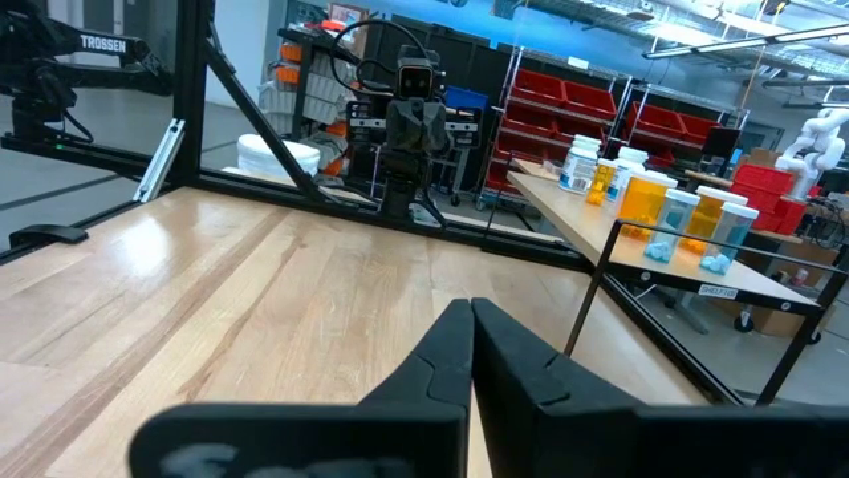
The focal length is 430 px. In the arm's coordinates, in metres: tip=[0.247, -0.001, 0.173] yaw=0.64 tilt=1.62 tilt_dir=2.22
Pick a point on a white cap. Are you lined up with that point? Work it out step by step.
White cap: at (714, 193)
Spot straight below the gripper: below the image
Error right in the image ~ 0.288 m
Error up in the image ~ 0.339 m
Image right, in the arm's axes = (cos(yaw), sin(yaw)) = (cos(0.64), sin(0.64)) = (0.802, 0.597)
Image up, in the arm's axes = (-sin(yaw), cos(yaw)) = (-0.597, 0.802)
Move = error right * image right + error up * image up = 0.288 * (0.802, 0.597) + 0.339 * (-0.597, 0.802) = (0.029, 0.444) m
Target = tip + move = (0.247, -0.001) + (0.029, 0.444) = (0.276, 0.443) m
Length of the move = sqrt(0.029**2 + 0.444**2) = 0.445 m
Lined up (within 0.02 m)? 0.445 >= 0.02, so no
